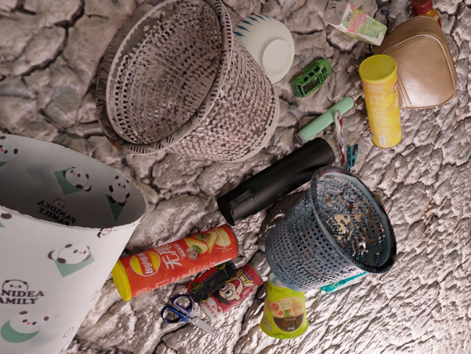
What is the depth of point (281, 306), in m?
0.951
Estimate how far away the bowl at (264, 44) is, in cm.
74.3
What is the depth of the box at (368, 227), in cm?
109.9
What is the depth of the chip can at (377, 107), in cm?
93.2
